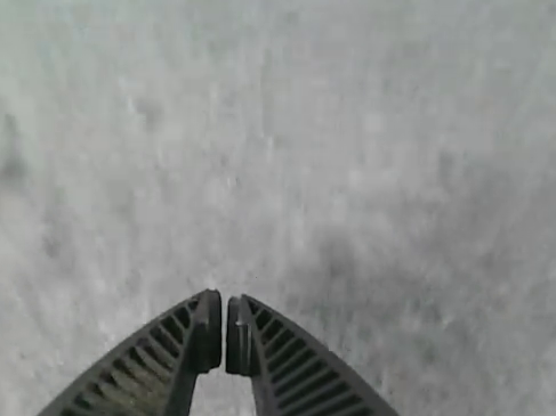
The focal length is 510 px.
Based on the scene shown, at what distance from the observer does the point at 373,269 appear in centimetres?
21.2

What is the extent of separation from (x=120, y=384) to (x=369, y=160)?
0.167m

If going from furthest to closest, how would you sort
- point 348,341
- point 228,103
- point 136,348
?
1. point 228,103
2. point 348,341
3. point 136,348

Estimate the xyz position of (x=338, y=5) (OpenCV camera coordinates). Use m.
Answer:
(0.032, -0.107, 0.276)

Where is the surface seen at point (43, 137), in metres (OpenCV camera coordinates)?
(-0.107, -0.032, 0.235)

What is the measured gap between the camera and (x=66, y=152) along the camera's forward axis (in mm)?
232

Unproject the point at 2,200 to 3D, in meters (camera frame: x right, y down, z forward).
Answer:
(-0.119, -0.003, 0.221)

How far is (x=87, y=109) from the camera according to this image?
24.3 centimetres

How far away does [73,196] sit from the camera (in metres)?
0.222

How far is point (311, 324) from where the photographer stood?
202 millimetres

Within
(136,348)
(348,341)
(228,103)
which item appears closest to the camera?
(136,348)

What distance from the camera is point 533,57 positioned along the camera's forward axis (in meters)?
0.263

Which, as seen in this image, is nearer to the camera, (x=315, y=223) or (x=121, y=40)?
(x=315, y=223)

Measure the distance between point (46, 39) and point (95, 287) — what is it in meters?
0.137

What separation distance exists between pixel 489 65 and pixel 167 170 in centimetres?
16.6

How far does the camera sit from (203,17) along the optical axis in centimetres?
27.0

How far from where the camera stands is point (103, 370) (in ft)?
0.322

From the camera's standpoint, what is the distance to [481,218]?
22.4cm

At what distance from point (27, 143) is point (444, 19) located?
0.215 m

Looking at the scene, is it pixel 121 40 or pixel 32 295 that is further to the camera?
pixel 121 40

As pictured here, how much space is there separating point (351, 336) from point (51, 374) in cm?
11.5

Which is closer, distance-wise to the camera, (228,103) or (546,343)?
(546,343)
